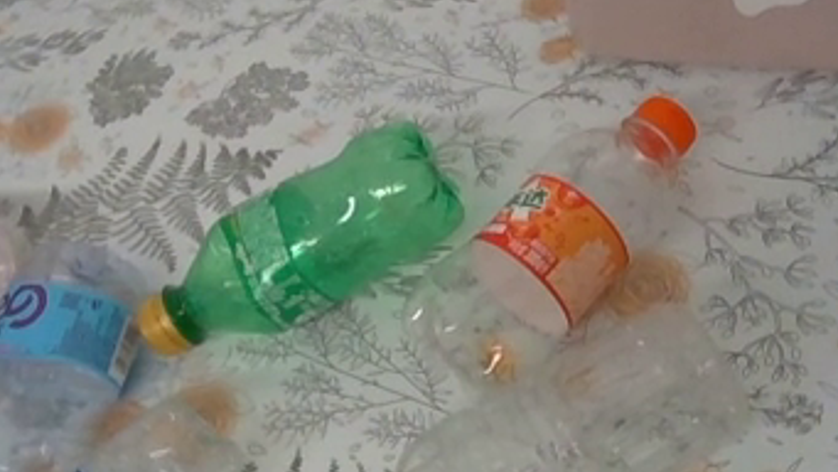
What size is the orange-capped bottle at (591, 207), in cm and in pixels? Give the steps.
Real size ≈ 15.4 cm
Edges: (446, 359), (684, 111)
Size in pixels = √((684 - 446)² + (359 - 111)²) = 344 px
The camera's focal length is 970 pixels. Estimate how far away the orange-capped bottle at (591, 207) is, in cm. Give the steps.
Depth = focal length · real size / size in pixels = 970 · 15.4 / 344 = 43.4 cm
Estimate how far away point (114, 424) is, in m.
0.457
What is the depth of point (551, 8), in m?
0.558
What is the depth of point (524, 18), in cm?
55.7
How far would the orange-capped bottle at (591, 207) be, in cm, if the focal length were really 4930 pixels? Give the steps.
Depth = focal length · real size / size in pixels = 4930 · 15.4 / 344 = 220.7 cm
